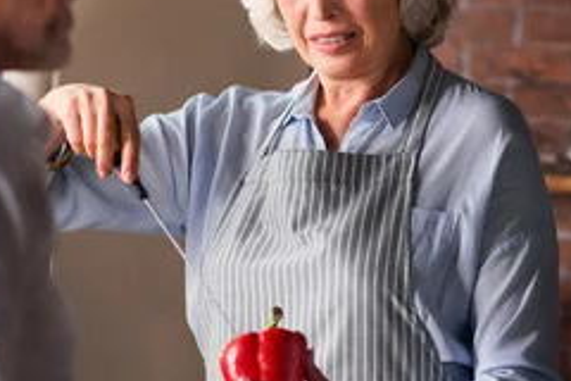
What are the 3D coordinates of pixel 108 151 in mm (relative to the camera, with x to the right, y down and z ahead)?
(-235, -52, 2897)

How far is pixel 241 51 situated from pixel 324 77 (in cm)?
157

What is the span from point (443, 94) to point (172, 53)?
1536 mm

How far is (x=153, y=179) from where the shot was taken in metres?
3.03

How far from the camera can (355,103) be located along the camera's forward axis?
2.97 metres

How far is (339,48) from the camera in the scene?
289 cm

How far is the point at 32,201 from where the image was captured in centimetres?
167

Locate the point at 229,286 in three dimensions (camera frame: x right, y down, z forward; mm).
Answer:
(-76, 131, 2969)

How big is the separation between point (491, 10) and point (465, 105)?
1966 millimetres

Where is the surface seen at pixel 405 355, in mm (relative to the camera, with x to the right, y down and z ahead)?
(155, 214, 2813)

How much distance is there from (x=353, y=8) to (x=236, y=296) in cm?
42

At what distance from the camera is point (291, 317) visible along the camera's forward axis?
9.52ft

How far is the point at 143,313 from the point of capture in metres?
4.44

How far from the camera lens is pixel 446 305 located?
9.30ft

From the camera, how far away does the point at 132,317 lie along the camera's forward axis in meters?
4.42

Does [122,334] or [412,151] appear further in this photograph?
[122,334]

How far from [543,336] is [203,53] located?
1.80 m

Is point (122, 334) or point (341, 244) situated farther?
point (122, 334)

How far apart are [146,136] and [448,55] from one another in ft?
6.56

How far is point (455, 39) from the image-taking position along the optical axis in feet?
16.1
